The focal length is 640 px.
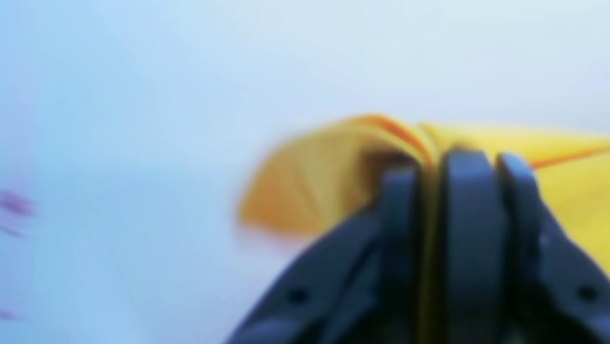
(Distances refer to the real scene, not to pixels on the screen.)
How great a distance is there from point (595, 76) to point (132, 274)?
0.191m

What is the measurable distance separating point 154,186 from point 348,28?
97mm

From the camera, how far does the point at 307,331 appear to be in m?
0.079

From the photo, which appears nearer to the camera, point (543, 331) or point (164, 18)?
point (543, 331)

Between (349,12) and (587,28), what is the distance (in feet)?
0.317

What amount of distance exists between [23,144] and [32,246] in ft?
0.132

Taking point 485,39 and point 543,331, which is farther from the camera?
point 485,39

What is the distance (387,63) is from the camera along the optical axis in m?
0.257

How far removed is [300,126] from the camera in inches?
10.03

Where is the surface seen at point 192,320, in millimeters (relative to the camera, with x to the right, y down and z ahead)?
(-39, 53, 239)

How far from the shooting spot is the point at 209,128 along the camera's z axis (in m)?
0.262

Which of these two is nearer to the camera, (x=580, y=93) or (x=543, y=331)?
(x=543, y=331)

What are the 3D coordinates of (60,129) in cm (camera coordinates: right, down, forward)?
(-9.0, -1.5, 27.2)

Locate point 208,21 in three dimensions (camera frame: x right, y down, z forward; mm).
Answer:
(-36, -59, 276)

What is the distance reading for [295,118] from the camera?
0.256 m

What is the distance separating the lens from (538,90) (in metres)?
0.242

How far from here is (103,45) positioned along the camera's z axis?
280 mm

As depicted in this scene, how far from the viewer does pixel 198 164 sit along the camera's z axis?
10.15 inches

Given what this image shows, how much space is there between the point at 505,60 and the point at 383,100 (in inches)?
2.02

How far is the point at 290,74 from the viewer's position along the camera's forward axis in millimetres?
263

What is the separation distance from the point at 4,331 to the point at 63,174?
0.060 metres
